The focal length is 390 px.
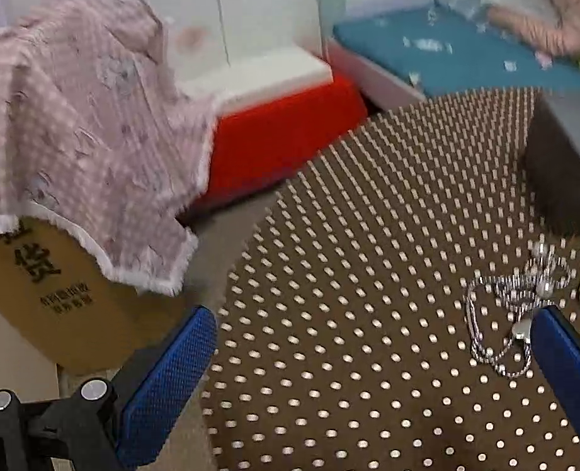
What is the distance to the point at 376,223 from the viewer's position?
266 mm

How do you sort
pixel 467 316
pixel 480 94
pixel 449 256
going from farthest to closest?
pixel 480 94 > pixel 449 256 > pixel 467 316

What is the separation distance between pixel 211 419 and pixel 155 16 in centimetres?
102.9

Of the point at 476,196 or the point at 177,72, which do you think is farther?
the point at 177,72

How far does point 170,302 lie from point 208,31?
92.3 cm

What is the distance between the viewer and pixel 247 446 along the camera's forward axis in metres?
0.178

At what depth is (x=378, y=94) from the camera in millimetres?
1164

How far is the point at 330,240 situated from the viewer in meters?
0.263

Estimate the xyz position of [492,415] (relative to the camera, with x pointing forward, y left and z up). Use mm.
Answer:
(162, -97, -95)

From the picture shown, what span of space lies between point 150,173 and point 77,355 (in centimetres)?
54.1

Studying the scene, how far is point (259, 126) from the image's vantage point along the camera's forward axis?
3.775 ft

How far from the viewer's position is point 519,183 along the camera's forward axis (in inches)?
10.52

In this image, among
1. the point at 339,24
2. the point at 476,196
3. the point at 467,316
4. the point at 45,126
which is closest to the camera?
the point at 467,316

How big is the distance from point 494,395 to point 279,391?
0.114m

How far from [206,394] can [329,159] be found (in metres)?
0.212

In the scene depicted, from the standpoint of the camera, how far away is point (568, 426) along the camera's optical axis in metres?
0.144

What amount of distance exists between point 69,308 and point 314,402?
2.749ft

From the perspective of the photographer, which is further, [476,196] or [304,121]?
[304,121]

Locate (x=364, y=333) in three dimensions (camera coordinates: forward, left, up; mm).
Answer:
(212, -41, -56)

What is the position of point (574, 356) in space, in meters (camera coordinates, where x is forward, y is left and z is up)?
(0.071, -0.065, -0.031)

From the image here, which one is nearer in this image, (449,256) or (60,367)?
(449,256)

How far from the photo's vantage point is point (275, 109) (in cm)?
113.9

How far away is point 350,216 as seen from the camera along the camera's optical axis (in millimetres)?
274
